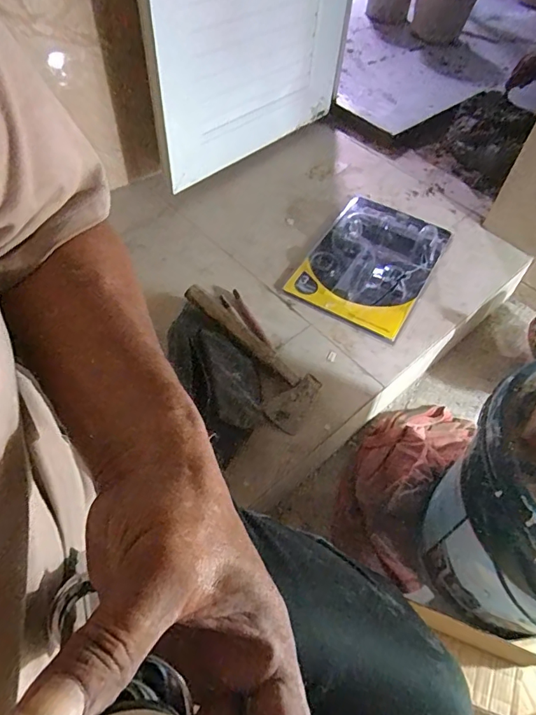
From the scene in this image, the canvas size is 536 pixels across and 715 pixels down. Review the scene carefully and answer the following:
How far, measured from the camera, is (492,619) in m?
0.700

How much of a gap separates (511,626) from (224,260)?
33.84 inches

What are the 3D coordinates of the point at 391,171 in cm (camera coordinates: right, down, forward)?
(34.8, -52.5, 126.9)

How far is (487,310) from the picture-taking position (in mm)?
1100

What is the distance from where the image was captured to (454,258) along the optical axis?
1085 millimetres

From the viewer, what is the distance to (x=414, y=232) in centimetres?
107.4

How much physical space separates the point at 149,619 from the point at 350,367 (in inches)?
29.68

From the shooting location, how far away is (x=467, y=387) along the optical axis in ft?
3.391

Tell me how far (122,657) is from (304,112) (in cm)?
145.9

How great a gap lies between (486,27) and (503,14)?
0.278 feet

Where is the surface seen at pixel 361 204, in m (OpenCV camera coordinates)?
(0.245, -0.399, 1.175)

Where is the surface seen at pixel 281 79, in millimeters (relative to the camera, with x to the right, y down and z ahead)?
(39, -774, 1252)

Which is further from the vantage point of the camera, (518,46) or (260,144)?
(518,46)

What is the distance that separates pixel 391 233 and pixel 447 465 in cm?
55.9

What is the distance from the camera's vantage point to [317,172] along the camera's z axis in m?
1.274

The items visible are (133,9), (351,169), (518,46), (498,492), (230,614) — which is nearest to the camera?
(230,614)

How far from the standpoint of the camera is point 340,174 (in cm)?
125.1

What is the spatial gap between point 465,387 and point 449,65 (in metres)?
1.251

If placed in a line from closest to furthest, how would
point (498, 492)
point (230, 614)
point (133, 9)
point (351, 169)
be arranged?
point (230, 614)
point (498, 492)
point (133, 9)
point (351, 169)

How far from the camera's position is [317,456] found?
0.824 m

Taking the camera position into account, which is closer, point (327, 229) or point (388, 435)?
point (388, 435)

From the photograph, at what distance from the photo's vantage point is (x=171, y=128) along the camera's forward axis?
1.137 m
